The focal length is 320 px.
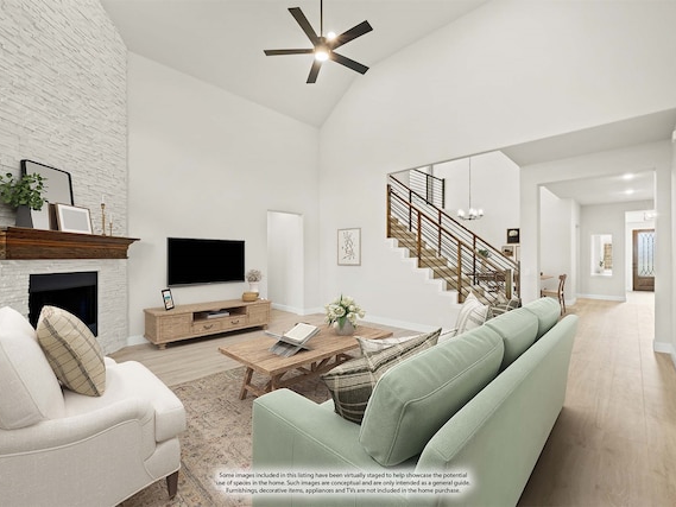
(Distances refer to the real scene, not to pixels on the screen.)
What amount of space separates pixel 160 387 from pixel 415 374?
165cm

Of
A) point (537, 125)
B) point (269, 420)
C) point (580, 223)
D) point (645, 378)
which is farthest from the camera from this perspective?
point (580, 223)

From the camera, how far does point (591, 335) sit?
4871 millimetres

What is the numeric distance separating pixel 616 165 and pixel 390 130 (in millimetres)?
3310

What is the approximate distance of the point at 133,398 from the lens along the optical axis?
1.55 metres

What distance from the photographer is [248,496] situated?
167 centimetres

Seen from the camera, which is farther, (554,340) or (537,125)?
(537,125)

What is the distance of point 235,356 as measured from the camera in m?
2.63

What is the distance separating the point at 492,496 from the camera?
3.62 ft

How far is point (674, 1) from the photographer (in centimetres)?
318

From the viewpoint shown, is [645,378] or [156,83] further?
[156,83]

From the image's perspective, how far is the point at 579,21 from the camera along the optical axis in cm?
370

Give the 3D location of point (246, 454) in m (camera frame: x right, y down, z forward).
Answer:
(-0.57, 1.25, 2.02)

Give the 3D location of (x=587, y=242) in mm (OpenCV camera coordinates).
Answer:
(7325, -316, 9358)

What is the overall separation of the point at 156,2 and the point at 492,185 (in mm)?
7790

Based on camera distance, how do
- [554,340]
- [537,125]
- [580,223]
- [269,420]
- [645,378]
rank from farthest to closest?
[580,223] → [537,125] → [645,378] → [554,340] → [269,420]

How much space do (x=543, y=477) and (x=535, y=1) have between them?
5122mm

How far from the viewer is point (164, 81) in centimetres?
488

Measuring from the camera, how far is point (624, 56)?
3.45 meters

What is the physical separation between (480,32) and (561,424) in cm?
492

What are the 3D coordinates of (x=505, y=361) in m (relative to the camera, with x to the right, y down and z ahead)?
(0.82, 0.53, 1.56)

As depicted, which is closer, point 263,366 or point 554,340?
point 554,340

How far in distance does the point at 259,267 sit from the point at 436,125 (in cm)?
388
